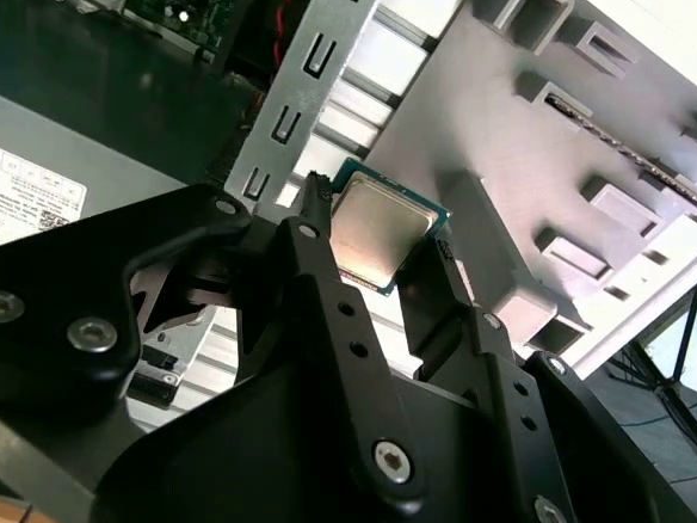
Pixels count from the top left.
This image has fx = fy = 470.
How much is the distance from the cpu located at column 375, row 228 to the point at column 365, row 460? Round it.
The point at column 365, row 460 lies at a distance from the cpu located at column 375, row 228 of about 9 cm.
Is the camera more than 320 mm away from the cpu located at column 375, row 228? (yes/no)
No
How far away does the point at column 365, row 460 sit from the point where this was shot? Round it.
The point at column 365, row 460 appears at a camera distance of 6 cm.
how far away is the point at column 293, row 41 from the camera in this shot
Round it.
The depth of the point at column 293, row 41 is 13 cm.
